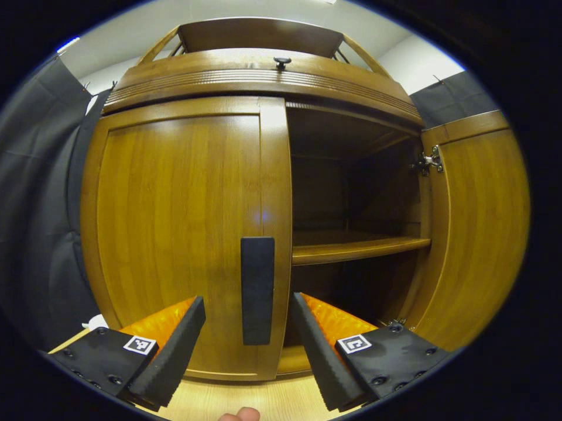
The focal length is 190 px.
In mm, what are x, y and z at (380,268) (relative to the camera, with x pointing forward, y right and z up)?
(399, 255, -156)

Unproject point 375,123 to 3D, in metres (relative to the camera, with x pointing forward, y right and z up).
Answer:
(0.246, 0.161, 0.158)

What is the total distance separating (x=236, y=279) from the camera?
19.6 cm

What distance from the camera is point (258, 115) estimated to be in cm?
20.3

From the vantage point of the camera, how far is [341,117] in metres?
0.247

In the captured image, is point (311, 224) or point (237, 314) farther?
point (311, 224)

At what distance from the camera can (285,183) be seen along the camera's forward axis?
0.684 feet

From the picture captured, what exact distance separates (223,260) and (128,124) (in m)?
0.241

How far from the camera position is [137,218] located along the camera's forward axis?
0.169m

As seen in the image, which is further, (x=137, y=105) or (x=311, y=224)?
(x=311, y=224)

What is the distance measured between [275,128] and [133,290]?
0.296m

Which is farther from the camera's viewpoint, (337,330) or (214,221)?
(214,221)

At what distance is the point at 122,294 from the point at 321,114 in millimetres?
406

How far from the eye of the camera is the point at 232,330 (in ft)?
0.633

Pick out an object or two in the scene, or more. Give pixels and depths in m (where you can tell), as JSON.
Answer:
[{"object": "table", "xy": [237, 400]}, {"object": "shoe cabinet", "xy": [254, 88], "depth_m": 0.198}]

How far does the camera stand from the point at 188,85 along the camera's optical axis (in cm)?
17.9

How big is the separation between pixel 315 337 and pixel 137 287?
0.217 metres

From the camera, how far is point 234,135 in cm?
19.7
